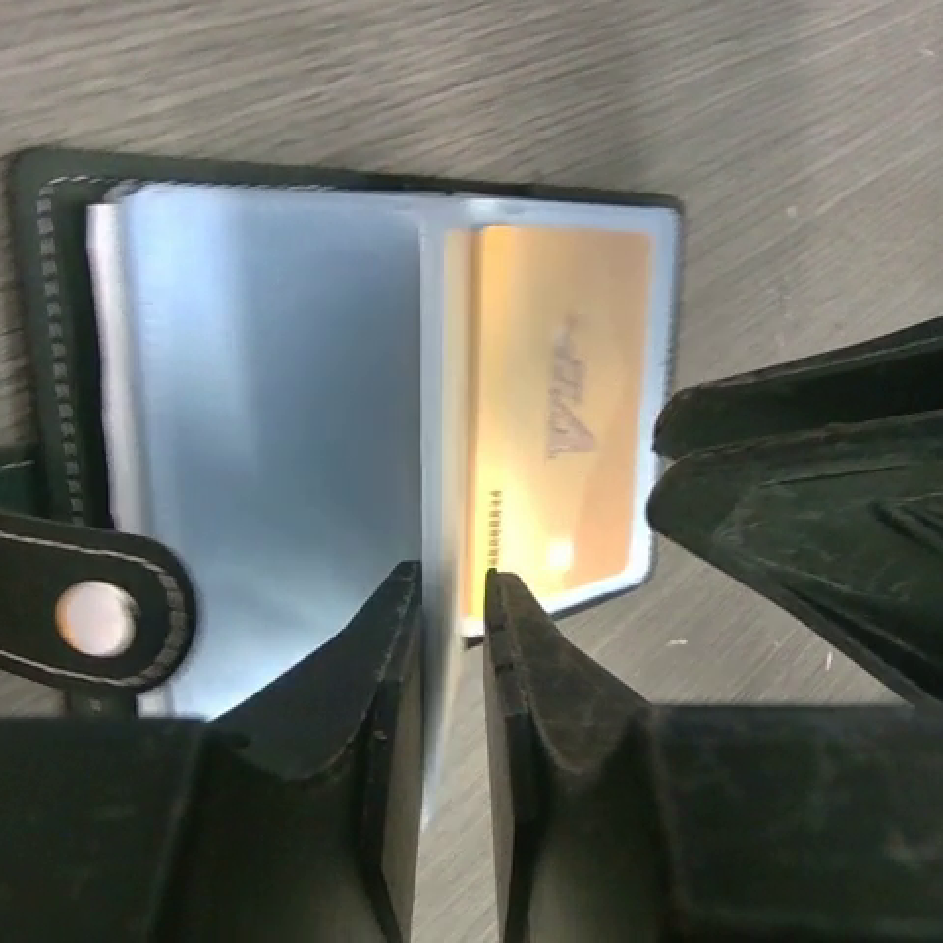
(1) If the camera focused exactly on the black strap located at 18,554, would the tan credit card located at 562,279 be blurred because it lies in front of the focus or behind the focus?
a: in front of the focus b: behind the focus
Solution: b
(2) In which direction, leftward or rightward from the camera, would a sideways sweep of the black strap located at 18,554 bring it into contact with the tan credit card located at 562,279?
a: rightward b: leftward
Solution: a
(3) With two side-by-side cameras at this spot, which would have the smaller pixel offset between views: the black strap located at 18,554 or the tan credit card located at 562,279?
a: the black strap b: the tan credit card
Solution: b
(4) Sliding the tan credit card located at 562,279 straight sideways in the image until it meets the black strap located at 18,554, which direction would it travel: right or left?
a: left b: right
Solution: a
